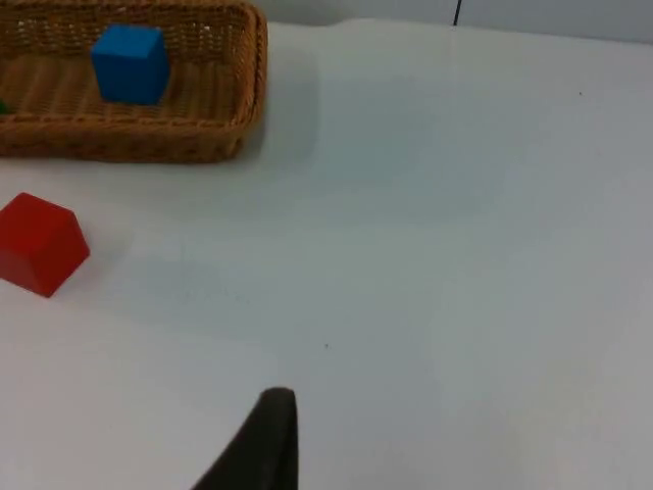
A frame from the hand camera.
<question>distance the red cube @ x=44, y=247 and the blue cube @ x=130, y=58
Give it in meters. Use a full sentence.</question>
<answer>The red cube @ x=44, y=247 and the blue cube @ x=130, y=58 are 0.205 meters apart.</answer>
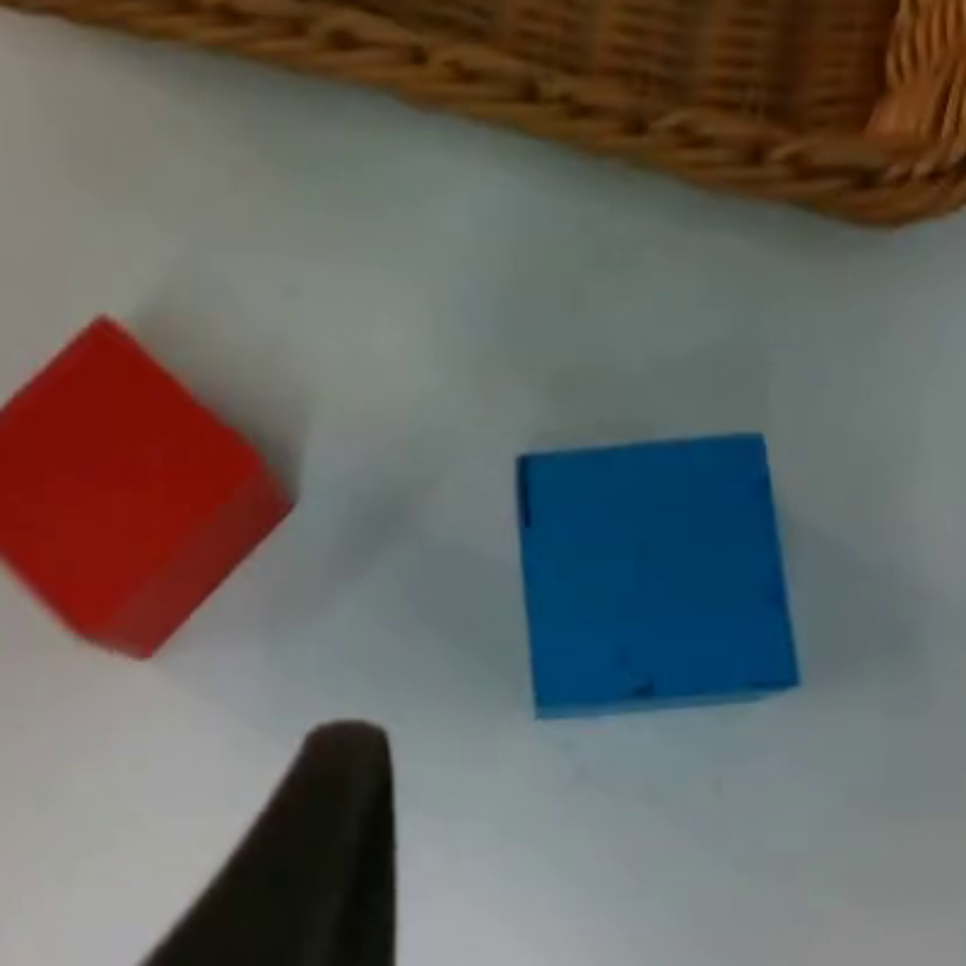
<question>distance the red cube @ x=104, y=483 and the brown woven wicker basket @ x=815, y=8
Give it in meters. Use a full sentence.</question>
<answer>The red cube @ x=104, y=483 and the brown woven wicker basket @ x=815, y=8 are 0.195 meters apart.</answer>
